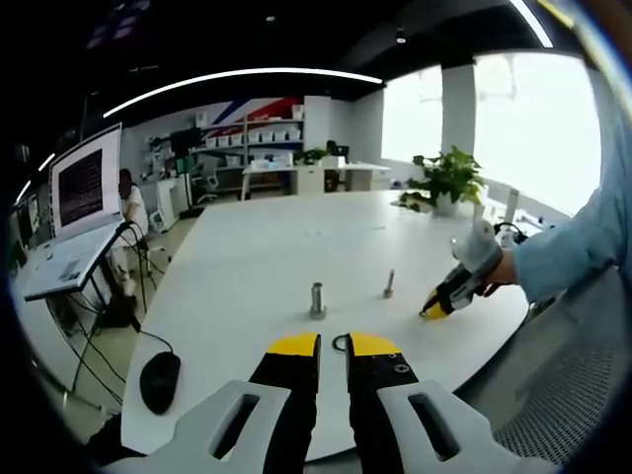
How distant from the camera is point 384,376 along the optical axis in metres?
0.070

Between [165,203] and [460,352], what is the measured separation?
373.4 cm

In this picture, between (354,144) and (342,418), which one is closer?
(342,418)

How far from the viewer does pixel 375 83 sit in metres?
3.880

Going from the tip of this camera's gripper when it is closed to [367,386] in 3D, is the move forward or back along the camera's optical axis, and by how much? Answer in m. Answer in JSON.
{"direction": "back", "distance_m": 0.059}

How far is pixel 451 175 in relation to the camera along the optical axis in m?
0.841

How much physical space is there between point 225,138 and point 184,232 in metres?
2.863

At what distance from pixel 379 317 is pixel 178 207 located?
13.081ft

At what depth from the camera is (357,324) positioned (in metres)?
0.346

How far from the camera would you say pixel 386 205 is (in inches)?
41.28

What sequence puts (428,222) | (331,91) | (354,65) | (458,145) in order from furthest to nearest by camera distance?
1. (331,91)
2. (354,65)
3. (458,145)
4. (428,222)

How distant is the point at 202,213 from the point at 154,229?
4.543 feet

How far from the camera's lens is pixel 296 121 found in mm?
4723

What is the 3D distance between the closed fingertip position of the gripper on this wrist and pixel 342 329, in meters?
0.235

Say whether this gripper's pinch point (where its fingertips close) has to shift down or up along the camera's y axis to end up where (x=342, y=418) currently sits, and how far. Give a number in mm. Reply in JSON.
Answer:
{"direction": "down", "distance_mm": 169}

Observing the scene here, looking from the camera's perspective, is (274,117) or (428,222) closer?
(428,222)

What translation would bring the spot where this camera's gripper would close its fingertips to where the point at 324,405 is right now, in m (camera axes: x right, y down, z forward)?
(-0.003, 0.159, 0.084)

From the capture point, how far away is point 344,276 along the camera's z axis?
0.483 metres

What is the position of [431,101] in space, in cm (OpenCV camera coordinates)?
(170.9, -233.8, 260.8)

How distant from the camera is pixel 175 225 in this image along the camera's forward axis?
3.006 metres

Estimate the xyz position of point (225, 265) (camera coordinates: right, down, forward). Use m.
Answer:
(-0.273, 0.063, 0.509)

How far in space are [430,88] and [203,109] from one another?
5.321 meters

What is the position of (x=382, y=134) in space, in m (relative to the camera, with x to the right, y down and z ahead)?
(1.200, -2.363, 4.111)

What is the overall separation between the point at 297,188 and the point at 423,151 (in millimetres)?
2215

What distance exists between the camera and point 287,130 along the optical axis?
184.04 inches

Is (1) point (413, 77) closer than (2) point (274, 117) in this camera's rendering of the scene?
Yes

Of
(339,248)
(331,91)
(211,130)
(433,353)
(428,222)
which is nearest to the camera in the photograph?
(433,353)
